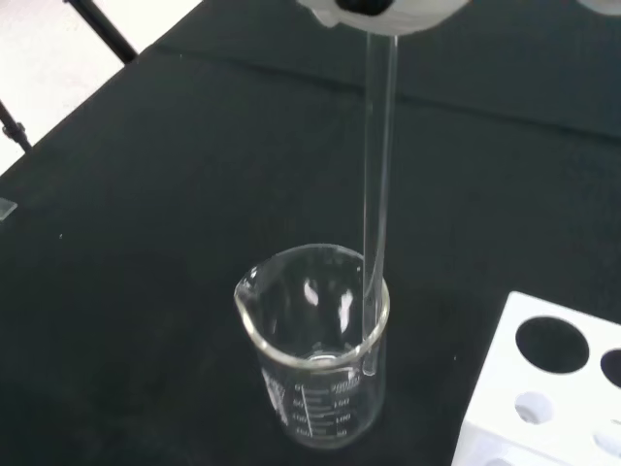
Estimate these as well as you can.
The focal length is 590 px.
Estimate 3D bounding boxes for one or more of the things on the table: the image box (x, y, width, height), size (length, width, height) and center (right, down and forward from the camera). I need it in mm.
clear glass beaker: [235, 245, 155, 204]; [70, 64, 94]; [4, 63, 306] mm

